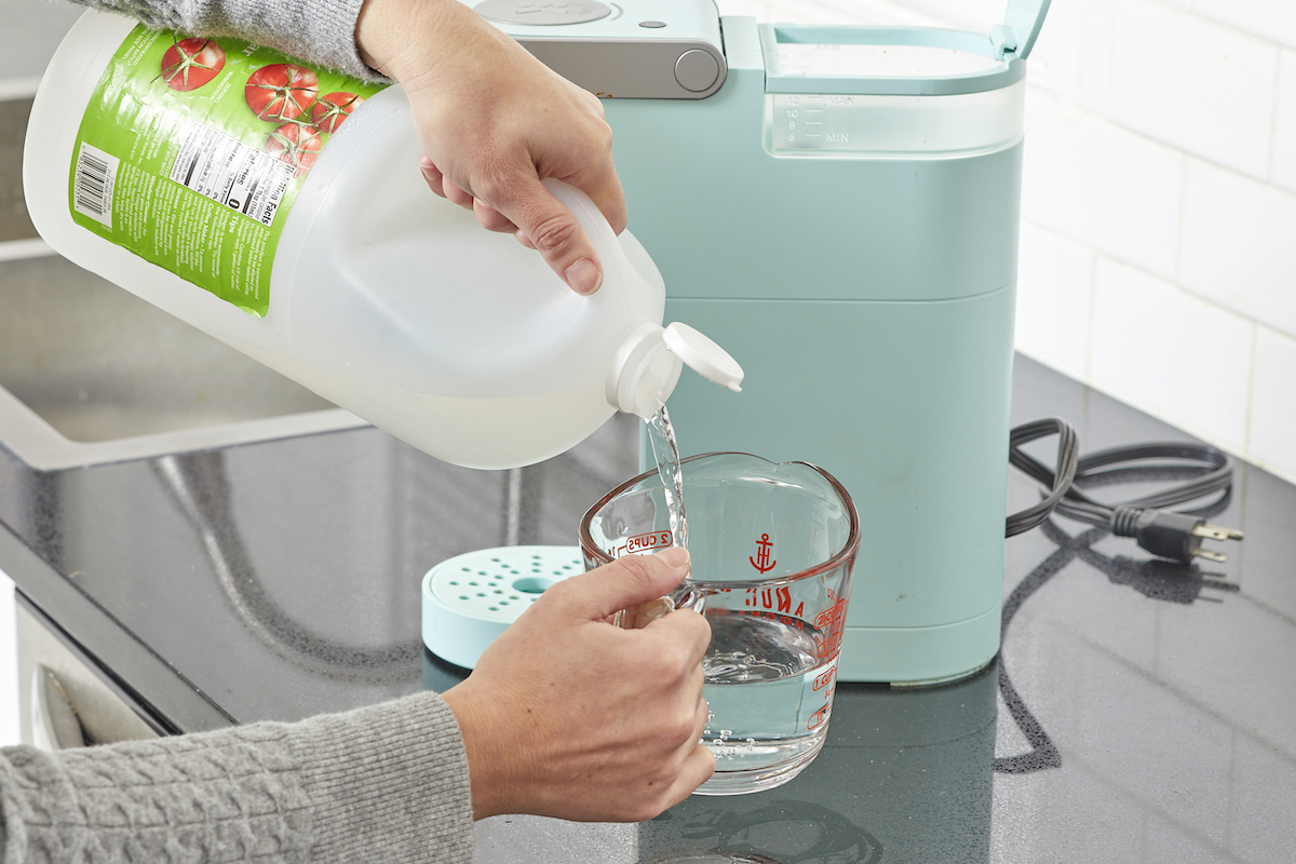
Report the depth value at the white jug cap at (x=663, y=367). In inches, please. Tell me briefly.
Close to 31.3 inches.

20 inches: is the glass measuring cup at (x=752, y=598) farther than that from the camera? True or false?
true

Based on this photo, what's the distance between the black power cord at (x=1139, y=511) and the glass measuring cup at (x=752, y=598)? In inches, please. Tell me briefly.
Roughly 12.1 inches.

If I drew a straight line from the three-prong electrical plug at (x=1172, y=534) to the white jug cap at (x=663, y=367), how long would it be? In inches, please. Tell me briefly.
That's roughly 14.1 inches.

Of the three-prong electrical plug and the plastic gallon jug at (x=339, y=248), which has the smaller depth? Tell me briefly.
It looks like the plastic gallon jug is nearer.

